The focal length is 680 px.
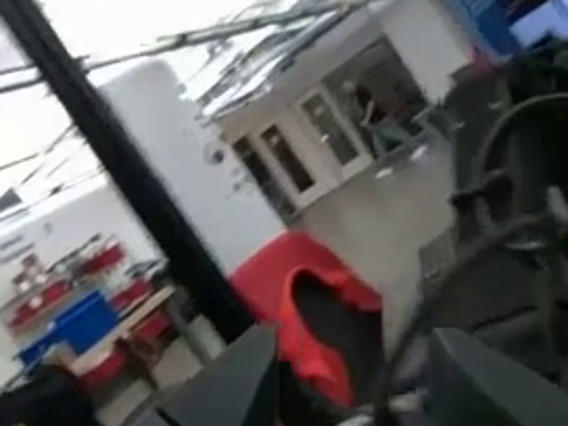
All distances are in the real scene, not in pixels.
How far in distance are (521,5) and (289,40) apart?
3.95 metres

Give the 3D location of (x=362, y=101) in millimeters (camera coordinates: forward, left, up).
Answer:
(5043, -579, 820)

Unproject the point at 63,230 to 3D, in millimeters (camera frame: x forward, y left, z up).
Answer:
(4948, 1605, -134)

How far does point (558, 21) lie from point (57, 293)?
4375mm

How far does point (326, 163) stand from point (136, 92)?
1.44 metres

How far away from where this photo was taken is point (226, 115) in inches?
193.85

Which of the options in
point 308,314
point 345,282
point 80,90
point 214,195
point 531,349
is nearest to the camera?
point 531,349

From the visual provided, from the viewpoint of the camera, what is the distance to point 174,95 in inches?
184.26

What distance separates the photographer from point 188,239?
2.158ft

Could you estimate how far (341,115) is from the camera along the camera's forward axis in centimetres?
502.8

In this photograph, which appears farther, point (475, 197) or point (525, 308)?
point (475, 197)

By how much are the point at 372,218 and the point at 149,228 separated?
422.6 centimetres

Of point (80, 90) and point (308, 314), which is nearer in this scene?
point (80, 90)

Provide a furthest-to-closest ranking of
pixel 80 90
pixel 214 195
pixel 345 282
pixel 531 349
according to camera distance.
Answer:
pixel 214 195, pixel 345 282, pixel 80 90, pixel 531 349

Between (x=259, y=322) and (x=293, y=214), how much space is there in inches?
167.28

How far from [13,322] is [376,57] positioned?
3232 mm

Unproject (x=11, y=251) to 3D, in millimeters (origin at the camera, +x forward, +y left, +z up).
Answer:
(4838, 1945, -280)

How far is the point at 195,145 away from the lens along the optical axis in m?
4.66

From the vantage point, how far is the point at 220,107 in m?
4.93

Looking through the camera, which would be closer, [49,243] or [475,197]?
[475,197]

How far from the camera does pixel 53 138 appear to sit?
16.300 ft

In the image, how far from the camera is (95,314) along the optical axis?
364.8 centimetres

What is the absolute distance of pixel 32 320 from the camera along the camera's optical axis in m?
4.79
